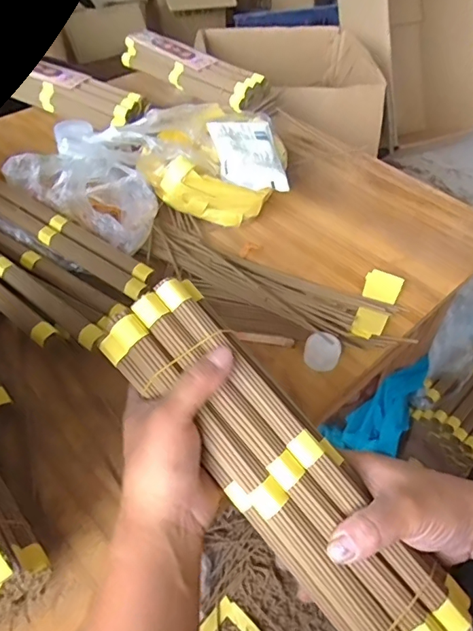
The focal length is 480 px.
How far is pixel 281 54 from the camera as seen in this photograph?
137.8cm

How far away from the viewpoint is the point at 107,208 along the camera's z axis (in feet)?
2.159

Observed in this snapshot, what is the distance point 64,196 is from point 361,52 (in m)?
1.009

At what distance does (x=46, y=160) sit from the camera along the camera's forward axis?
0.657 m

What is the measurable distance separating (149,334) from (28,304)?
0.226m

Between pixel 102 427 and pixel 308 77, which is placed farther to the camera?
pixel 308 77

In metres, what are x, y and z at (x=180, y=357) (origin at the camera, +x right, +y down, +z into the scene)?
(-0.041, 0.031, 0.357)

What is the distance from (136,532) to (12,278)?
35.1 centimetres

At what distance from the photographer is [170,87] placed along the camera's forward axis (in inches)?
36.84

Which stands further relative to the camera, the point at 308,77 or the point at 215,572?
the point at 308,77

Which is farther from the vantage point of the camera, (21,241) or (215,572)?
(215,572)

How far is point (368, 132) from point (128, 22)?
0.855 metres

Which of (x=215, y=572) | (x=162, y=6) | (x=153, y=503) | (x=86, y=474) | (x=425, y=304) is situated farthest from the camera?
(x=162, y=6)

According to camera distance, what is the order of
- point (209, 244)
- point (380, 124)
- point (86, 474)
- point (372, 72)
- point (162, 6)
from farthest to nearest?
point (162, 6), point (372, 72), point (380, 124), point (209, 244), point (86, 474)

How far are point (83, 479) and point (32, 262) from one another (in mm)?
278

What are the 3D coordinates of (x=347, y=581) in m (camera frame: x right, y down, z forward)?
(0.073, 0.176, 0.319)

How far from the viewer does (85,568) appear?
386mm

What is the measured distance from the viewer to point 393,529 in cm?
30.7

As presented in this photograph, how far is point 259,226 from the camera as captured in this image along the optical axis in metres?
0.675

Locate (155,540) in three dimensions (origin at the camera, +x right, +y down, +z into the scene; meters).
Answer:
(-0.049, 0.138, 0.297)

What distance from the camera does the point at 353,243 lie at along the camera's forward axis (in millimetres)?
651

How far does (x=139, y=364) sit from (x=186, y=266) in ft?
0.844

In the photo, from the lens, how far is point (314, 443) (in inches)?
13.60
